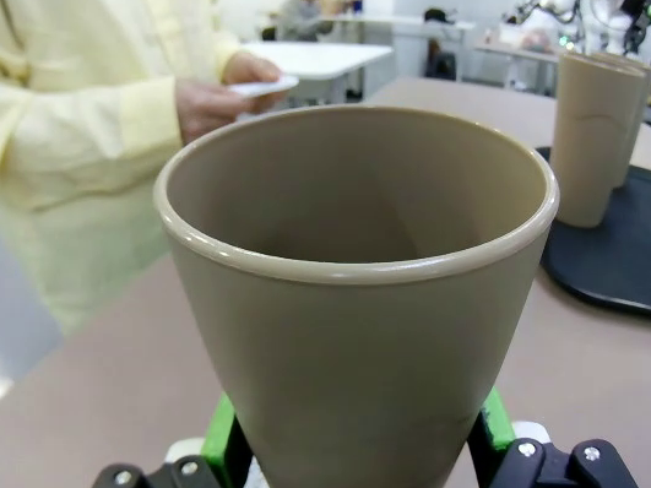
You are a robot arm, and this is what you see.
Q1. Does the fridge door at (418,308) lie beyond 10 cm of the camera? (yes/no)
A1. I'd need a view that shows the fridge door, and this one doesn't.

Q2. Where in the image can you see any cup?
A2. (356,301)

